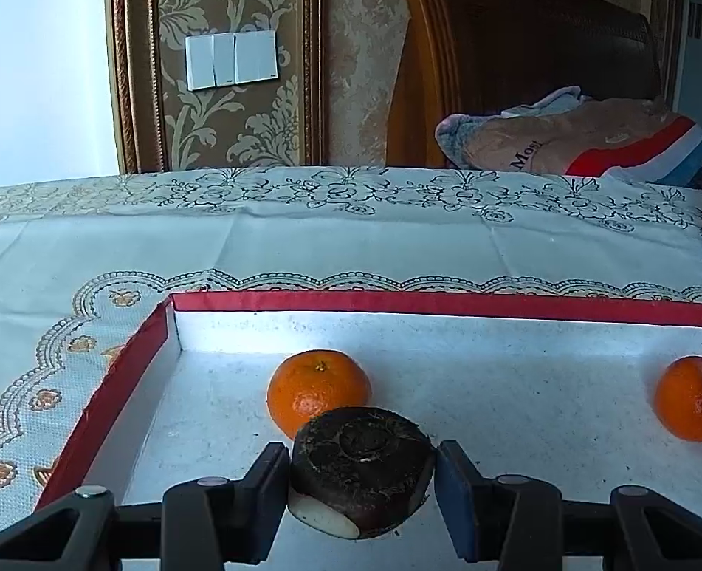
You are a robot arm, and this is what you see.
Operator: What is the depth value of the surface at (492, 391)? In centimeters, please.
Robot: The surface at (492, 391) appears at a camera distance of 25.7 cm.
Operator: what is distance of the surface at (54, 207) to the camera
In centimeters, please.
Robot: From the lens, the surface at (54, 207) is about 49.7 cm away.
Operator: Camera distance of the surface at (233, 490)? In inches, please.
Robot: In this image, the depth of the surface at (233, 490) is roughly 4.0 in.
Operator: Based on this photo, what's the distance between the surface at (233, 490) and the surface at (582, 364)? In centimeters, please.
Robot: The estimated distance from the surface at (582, 364) to the surface at (233, 490) is 22.7 cm.
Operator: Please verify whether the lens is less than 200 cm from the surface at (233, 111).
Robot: Yes.
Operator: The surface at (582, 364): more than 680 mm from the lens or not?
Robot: No.
